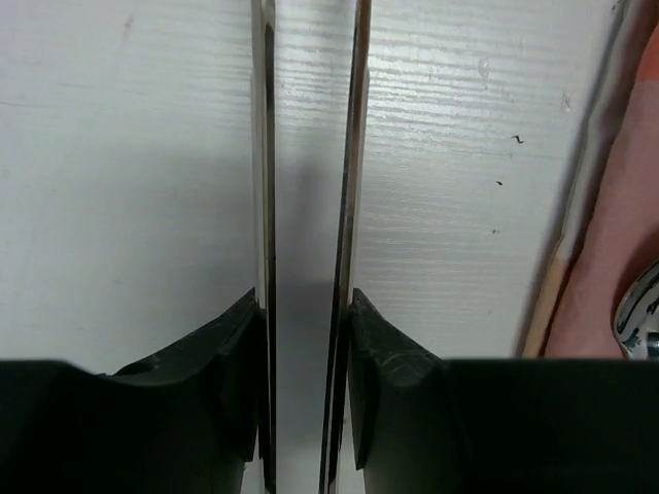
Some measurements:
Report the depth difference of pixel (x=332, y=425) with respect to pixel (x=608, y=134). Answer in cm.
3.1
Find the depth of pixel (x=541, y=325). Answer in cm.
15.6
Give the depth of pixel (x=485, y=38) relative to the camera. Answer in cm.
13.7
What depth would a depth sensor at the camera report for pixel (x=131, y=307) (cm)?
15.6
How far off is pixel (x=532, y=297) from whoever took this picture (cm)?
16.0
